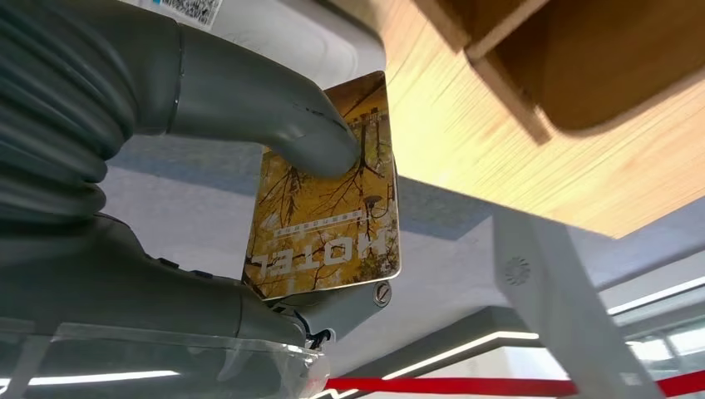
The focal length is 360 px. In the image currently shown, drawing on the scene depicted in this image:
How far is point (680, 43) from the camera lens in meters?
0.080

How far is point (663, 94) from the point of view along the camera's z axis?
7.9 cm

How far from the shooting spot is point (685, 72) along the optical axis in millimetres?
77

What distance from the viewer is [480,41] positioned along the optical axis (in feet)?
0.287

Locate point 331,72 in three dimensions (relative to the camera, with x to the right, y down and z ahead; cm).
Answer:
(-1.2, -7.4, 20.3)

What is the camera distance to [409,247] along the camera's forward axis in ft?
6.483

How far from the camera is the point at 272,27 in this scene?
7.08 inches

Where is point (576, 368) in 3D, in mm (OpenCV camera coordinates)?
(585, 429, 923)

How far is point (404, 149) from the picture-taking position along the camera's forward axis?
286mm

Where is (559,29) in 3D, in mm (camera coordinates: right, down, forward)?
(61, -51, 104)

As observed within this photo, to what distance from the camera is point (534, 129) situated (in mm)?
97

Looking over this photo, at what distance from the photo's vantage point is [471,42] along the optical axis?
0.292 feet
